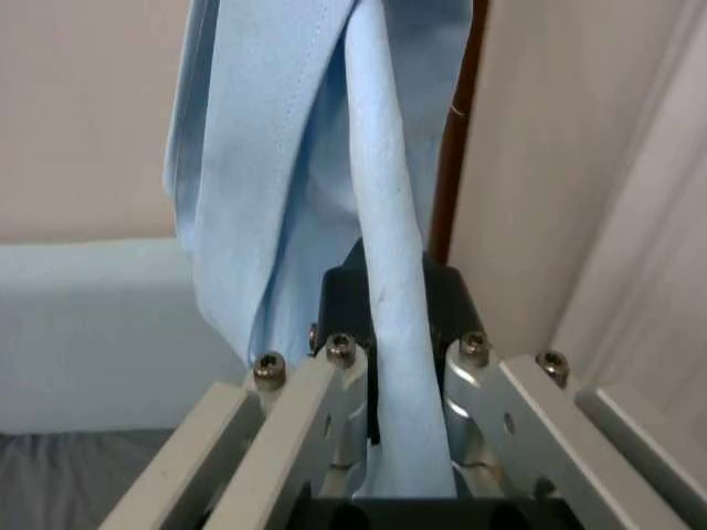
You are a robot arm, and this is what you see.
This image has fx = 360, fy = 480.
Query: Along the viewing direction, how far away is pixel (x=66, y=42), in centimetres? A rough figure will do. Use a full sentence.
Result: Pixel (x=66, y=42) lies at roughly 58 cm from the camera.
Query: Depth reading at pixel (x=90, y=279), in centimetres? A rough figure will do. Use a full sentence.
Result: From where the picture was taken, pixel (x=90, y=279) is about 76 cm away.
Query: Less than 100 cm between the lens and pixel (x=169, y=305)?
Result: Yes
